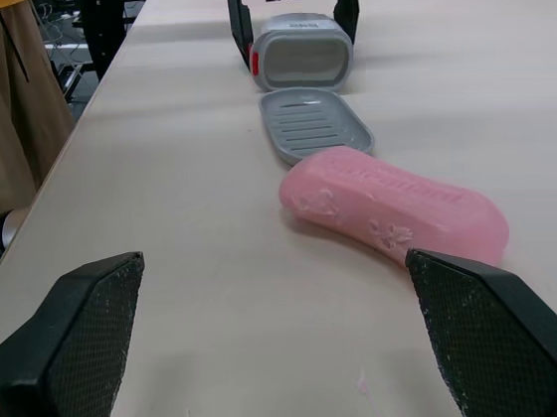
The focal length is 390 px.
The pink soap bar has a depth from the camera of 6 inches.
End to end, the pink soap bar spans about 3 inches.
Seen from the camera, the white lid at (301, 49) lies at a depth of 11 inches.
